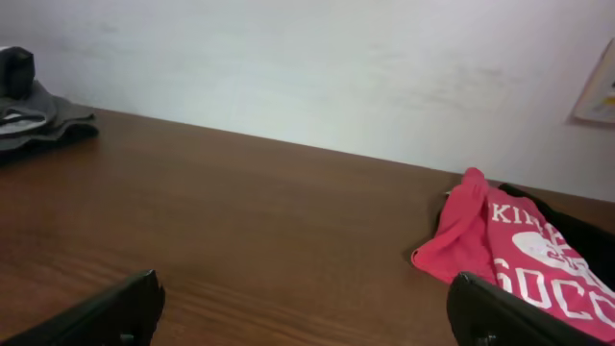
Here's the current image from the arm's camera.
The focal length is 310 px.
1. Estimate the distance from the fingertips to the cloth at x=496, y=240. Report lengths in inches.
13.9
